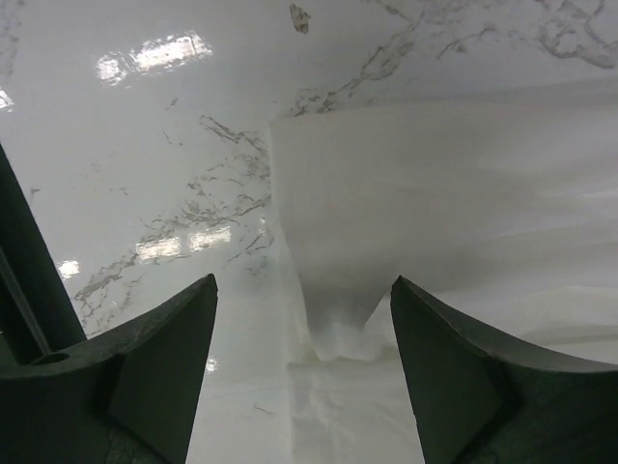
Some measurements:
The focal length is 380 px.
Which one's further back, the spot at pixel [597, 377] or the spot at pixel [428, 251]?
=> spot at pixel [428, 251]
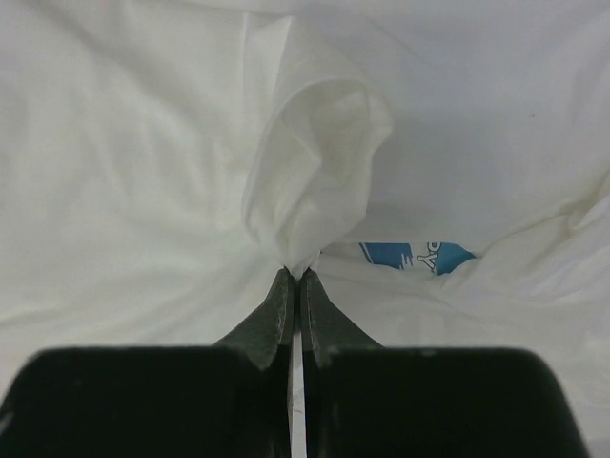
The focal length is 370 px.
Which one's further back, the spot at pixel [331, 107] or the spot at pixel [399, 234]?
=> spot at pixel [399, 234]
